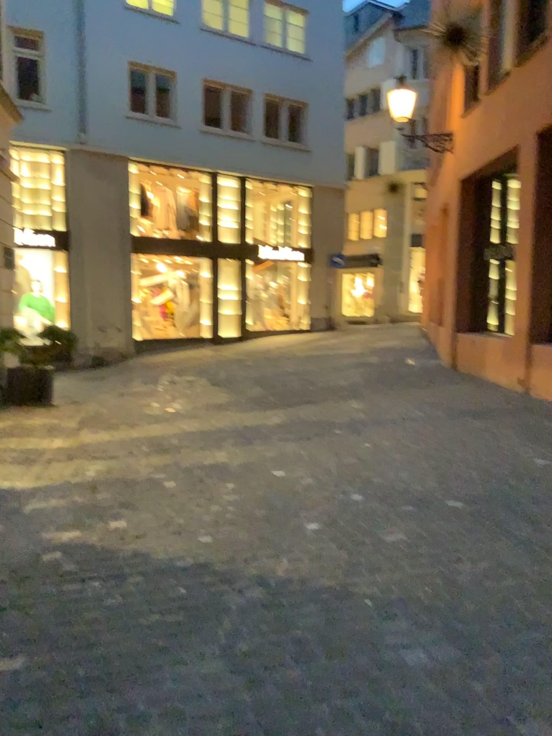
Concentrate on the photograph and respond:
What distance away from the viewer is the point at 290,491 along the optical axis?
13.2ft

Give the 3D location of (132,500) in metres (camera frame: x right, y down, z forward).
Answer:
(-0.92, 0.91, 3.94)

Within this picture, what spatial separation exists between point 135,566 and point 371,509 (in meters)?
1.41

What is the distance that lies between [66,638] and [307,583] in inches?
39.7

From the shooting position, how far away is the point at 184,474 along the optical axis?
4527 mm

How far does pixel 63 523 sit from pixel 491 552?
2364 mm

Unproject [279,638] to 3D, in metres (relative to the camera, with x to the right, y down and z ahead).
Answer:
(0.01, 1.03, 2.26)

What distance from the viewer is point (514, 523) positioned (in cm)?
328

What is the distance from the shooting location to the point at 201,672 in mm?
2082

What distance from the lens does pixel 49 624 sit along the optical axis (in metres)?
2.44

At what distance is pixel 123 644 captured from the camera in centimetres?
228

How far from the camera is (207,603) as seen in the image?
2547mm

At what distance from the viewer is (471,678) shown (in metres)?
1.99

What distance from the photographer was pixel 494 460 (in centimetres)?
450

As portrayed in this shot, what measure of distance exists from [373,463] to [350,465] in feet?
0.60

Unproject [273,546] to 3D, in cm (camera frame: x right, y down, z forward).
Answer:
(-1, 95, 311)

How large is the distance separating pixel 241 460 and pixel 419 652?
2875 mm
